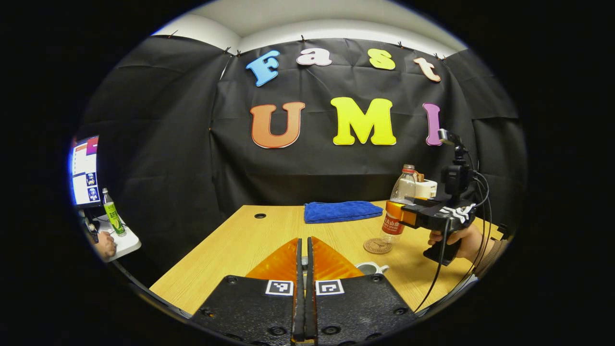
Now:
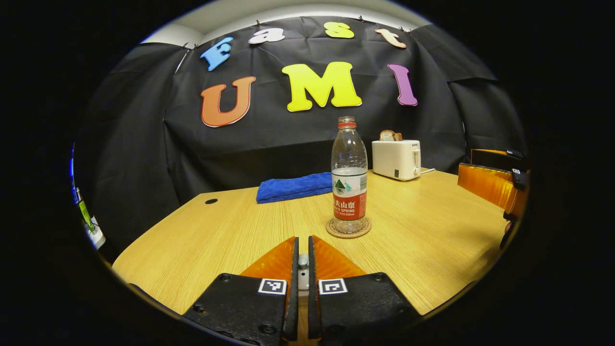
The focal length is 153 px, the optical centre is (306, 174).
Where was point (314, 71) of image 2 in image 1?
[359, 106]
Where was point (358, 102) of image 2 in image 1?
[393, 141]
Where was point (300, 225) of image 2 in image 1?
[344, 245]
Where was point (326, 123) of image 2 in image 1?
[365, 159]
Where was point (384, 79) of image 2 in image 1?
[417, 119]
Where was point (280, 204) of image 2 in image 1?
[325, 226]
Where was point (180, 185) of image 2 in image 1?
[222, 195]
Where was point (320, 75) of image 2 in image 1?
[364, 111]
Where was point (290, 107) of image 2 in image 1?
[335, 141]
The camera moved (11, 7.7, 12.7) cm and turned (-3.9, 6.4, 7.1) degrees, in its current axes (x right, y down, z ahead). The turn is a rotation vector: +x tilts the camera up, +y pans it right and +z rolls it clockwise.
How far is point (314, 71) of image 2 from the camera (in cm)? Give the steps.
In image 1: (359, 106)
Lens distortion: too large to triangulate
Depth: about 57.6 cm
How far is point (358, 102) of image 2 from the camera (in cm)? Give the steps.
In image 1: (393, 141)
Lens distortion: too large to triangulate
Depth: about 59.8 cm
